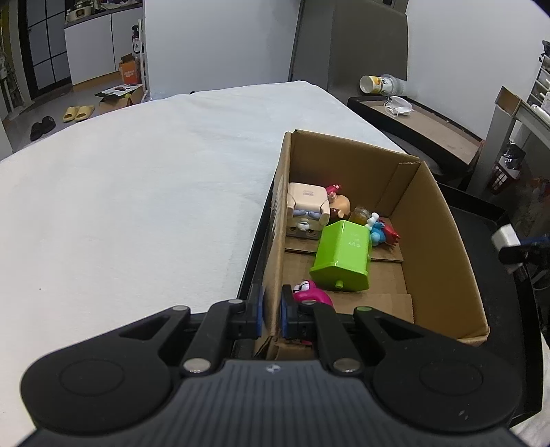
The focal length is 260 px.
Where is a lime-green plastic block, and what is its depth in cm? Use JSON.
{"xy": [344, 254], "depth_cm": 20.8}
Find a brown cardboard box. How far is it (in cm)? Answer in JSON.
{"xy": [442, 241], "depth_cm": 19.3}
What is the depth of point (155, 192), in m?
0.31
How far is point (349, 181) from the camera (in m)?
0.28
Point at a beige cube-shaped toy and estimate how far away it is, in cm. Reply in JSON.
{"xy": [308, 209], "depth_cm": 24.0}
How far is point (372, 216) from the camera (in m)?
0.26
